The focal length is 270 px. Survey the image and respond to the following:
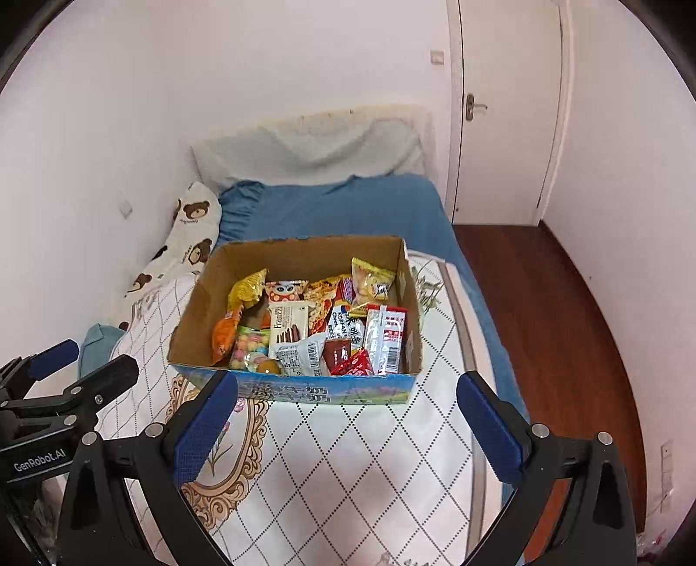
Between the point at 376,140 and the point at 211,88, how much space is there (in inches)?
41.36

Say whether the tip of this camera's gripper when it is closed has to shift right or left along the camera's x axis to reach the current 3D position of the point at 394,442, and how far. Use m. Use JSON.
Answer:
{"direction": "right", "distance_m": 0.062}

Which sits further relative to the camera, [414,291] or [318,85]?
[318,85]

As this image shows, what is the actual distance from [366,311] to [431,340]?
0.115m

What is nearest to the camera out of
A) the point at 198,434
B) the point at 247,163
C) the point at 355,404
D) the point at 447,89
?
the point at 198,434

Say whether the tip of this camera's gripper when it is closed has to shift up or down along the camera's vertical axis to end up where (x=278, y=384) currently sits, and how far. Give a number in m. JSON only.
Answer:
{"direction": "down", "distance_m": 0.070}

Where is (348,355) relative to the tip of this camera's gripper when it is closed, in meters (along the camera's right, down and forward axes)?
(-0.001, 0.050, 0.250)

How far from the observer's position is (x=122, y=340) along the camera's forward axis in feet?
1.632

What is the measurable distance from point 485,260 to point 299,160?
1.311 meters

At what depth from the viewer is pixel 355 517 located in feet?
0.845

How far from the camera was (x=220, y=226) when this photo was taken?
135.3 cm

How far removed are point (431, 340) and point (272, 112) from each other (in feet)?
4.993

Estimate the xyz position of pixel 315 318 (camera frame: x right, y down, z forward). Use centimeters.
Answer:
(-5.1, 3.7, 42.3)

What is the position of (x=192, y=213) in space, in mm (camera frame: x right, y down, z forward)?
(-847, -442, 1257)

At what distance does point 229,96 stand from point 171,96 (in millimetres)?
411

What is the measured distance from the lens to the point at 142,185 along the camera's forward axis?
102.7cm

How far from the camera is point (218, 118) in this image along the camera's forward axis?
1.248 m

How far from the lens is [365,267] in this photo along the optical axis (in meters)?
0.468

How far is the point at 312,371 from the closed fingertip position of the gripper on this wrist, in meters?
0.223

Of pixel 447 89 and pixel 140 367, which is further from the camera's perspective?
pixel 447 89

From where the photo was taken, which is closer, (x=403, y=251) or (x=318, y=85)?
(x=403, y=251)

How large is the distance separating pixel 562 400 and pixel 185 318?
149.6cm

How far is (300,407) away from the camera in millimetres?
364

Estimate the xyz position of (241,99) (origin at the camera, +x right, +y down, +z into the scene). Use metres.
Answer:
(-0.618, -1.133, 1.177)

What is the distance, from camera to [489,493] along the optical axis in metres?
0.251

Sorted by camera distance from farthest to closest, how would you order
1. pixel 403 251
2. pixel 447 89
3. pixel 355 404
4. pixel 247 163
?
1. pixel 247 163
2. pixel 447 89
3. pixel 403 251
4. pixel 355 404

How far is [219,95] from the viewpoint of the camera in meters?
1.135
